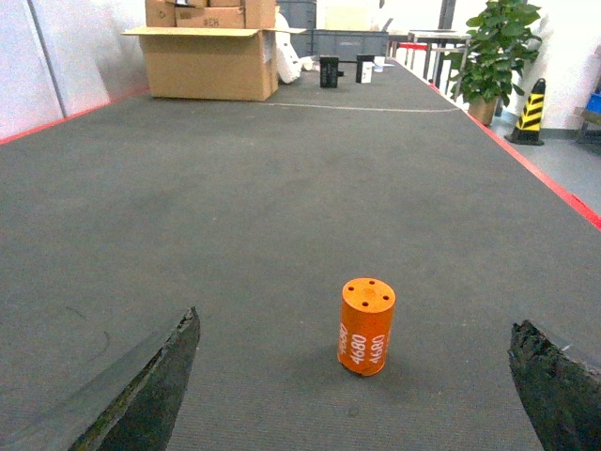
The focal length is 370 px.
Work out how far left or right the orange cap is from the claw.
That's 3.7 centimeters right.
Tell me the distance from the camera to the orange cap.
It's about 30.7 centimeters away.
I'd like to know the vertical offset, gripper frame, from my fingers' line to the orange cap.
About 14.9 centimeters down.
